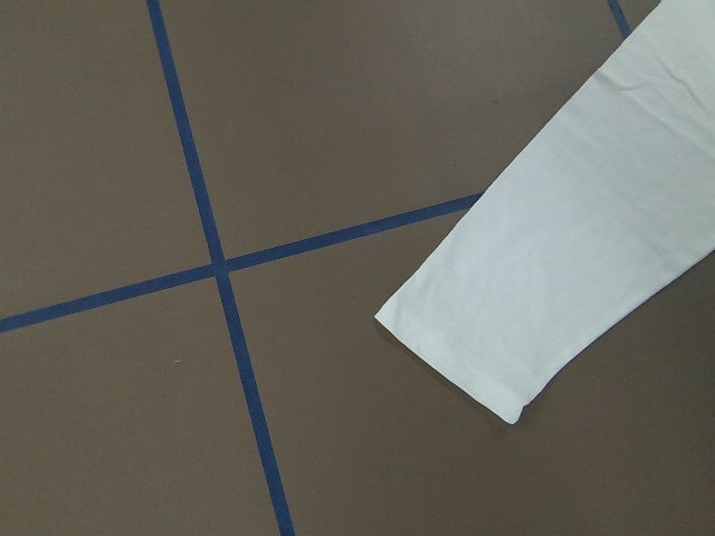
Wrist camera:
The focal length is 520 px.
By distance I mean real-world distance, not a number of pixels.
- pixel (449, 46) → pixel (21, 258) length: 385 mm
- range to pixel (21, 258): 388 mm
- estimated depth of pixel (577, 250): 423 mm
- nearest to cam (pixel (142, 265)|pixel (539, 64)): pixel (142, 265)
- pixel (449, 46) distance from lens: 452 mm
- pixel (539, 64) distance from pixel (31, 37): 427 mm
- distance from pixel (577, 250) to pixel (142, 265): 343 mm
